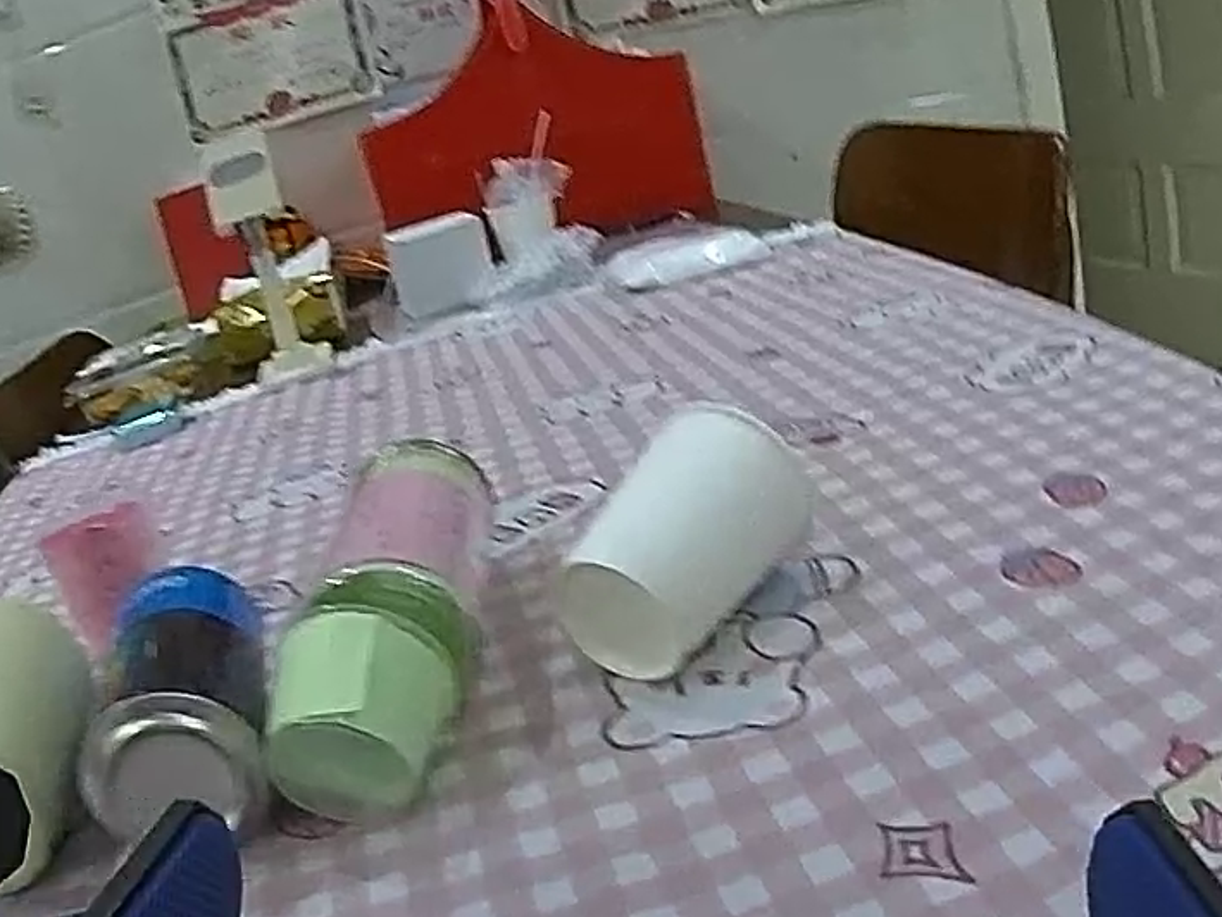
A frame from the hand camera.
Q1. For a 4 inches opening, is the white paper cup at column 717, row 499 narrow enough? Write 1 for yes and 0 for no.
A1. 1

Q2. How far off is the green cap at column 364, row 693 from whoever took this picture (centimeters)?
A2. Estimated at 30.8 centimeters.

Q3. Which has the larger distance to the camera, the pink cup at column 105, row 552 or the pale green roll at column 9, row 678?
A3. I'd go with the pink cup.

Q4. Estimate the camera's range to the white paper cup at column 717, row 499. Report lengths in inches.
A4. About 14.6 inches from the camera.

